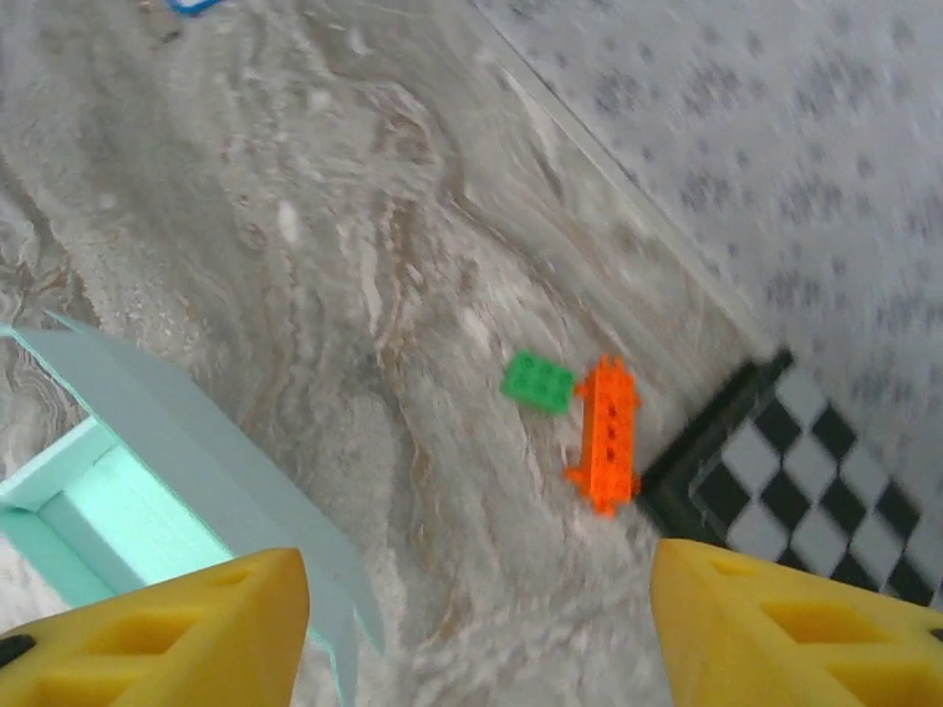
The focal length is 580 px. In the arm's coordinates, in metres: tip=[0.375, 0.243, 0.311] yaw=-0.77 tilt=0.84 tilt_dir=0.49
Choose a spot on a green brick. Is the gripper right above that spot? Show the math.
Green brick: pixel (541, 383)
Going straight down, the gripper lands at: (326, 565)
Offset right in the image ~ 0.139 m
Offset up in the image ~ 0.119 m
Image right, in the arm's axes = (cos(yaw), sin(yaw)) = (cos(-0.77), sin(-0.77)) = (0.718, -0.696)
Image up, in the arm's axes = (-sin(yaw), cos(yaw)) = (0.696, 0.718)
Move = offset right * image right + offset up * image up = 0.139 * (0.718, -0.696) + 0.119 * (0.696, 0.718) = (0.183, -0.011) m
Target = tip + move = (0.375, 0.243) + (0.183, -0.011) = (0.558, 0.232) m
Length of the move = sqrt(0.183**2 + (-0.011)**2) = 0.183 m
Lined up (within 0.02 m)? 0.183 >= 0.02, so no
